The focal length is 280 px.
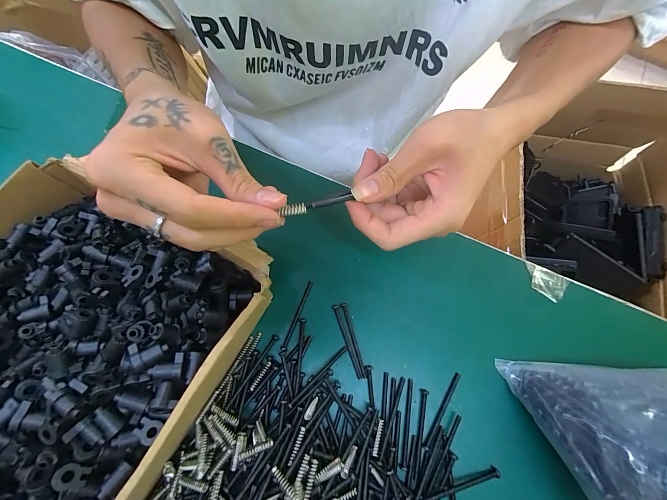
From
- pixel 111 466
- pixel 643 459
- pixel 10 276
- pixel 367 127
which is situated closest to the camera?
pixel 643 459

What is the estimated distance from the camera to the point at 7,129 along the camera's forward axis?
313 millimetres

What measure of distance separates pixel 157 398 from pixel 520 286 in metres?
0.294

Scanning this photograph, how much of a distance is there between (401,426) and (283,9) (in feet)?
1.085

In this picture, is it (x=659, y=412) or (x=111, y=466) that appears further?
(x=111, y=466)

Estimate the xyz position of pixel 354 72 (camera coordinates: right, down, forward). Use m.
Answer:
(0.020, -0.173, 0.273)

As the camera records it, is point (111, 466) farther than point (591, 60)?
No

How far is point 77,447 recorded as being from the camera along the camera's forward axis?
17.0 cm

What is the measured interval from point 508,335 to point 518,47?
298 mm

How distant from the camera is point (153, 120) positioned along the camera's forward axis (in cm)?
15.1

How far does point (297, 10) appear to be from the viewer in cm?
20.9

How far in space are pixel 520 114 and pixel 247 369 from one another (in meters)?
0.270

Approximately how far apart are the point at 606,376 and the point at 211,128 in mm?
303

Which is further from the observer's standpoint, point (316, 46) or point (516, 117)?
point (316, 46)

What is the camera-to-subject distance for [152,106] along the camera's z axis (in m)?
0.155

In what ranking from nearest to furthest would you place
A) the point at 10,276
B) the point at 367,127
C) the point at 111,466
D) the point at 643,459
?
the point at 643,459 < the point at 111,466 < the point at 10,276 < the point at 367,127

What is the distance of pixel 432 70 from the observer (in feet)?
0.788

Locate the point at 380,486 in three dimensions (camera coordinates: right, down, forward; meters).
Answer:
(0.033, 0.169, 0.201)

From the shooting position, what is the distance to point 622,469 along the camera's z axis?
0.157 meters

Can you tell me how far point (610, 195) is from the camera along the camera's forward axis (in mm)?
749

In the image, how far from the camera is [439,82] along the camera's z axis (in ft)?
0.811

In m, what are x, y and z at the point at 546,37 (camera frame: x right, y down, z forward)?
(0.194, -0.194, 0.256)
